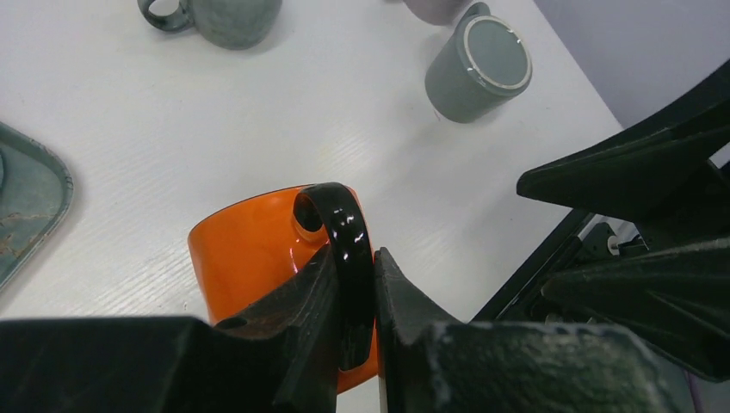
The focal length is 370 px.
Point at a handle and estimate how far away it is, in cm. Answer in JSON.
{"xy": [325, 202], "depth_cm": 12.7}
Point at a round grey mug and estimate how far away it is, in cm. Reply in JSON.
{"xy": [479, 70], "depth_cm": 38.6}
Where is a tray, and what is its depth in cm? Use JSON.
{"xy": [36, 184], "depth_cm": 29.3}
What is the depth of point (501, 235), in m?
0.456
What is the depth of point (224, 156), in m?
0.356
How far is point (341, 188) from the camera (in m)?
0.133
